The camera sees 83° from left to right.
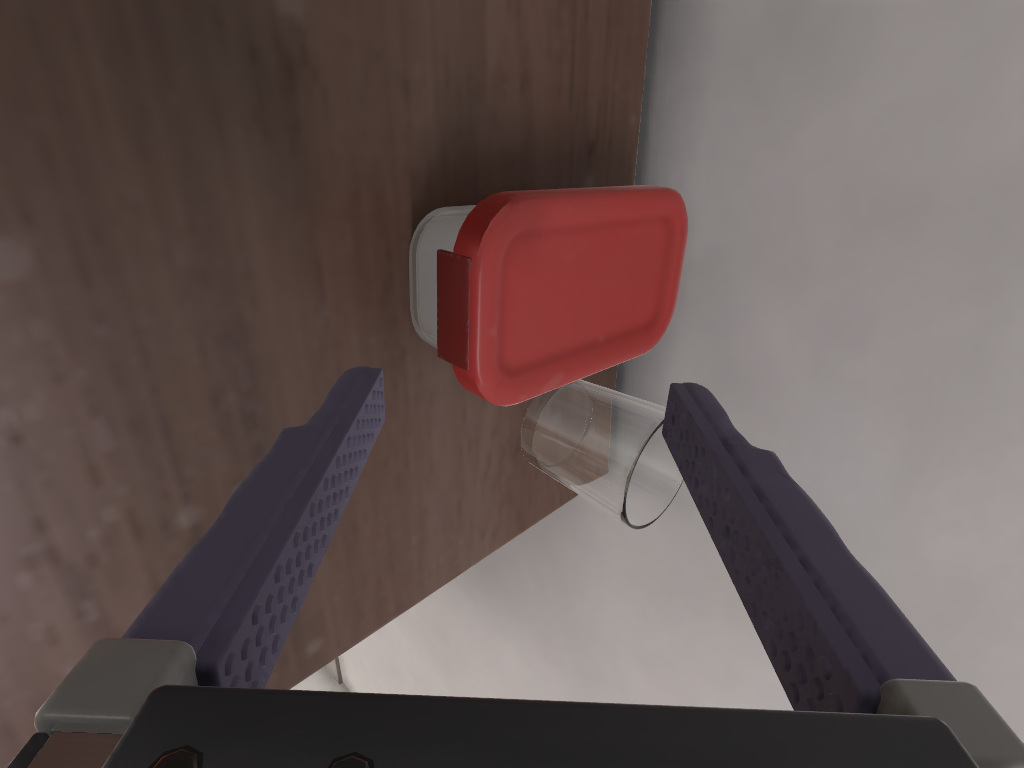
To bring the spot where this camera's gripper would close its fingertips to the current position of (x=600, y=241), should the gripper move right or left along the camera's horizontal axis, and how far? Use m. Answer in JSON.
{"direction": "right", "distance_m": 0.041}

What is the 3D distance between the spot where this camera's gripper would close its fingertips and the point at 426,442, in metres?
0.184

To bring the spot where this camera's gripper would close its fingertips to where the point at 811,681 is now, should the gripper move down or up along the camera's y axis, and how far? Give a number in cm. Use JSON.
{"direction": "down", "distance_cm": 3.8}

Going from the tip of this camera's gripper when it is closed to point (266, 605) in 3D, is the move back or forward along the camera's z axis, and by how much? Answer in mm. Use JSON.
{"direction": "back", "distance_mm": 81}

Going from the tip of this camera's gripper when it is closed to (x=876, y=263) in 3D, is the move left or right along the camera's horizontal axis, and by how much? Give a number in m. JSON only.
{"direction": "right", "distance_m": 0.202}

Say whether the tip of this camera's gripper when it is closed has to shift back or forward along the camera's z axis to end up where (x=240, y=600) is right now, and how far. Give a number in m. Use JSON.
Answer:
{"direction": "back", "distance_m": 0.085}

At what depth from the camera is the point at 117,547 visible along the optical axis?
0.771 ft

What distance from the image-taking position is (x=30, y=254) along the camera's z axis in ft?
0.613

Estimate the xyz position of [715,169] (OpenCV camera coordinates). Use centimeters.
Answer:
(13.2, -13.9, 37.7)

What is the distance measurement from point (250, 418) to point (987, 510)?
0.394m

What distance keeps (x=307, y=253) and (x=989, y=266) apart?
1.092ft

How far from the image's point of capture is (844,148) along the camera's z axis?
322 mm

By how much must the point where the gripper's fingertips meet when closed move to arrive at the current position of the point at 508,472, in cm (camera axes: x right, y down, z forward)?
(-0.6, 5.7, 24.0)

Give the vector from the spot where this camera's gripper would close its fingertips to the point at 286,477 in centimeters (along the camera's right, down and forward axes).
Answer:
(-4.6, 1.3, -5.8)

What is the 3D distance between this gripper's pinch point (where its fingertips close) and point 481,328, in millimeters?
85

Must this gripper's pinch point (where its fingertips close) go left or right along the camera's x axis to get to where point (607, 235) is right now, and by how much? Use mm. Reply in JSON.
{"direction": "right", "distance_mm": 45}

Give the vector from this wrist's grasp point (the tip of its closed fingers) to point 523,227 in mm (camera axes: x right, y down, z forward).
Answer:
(1, -71, 78)

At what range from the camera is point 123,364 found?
0.216 m

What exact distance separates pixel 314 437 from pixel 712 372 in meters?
0.355

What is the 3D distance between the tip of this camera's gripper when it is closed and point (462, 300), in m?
0.091
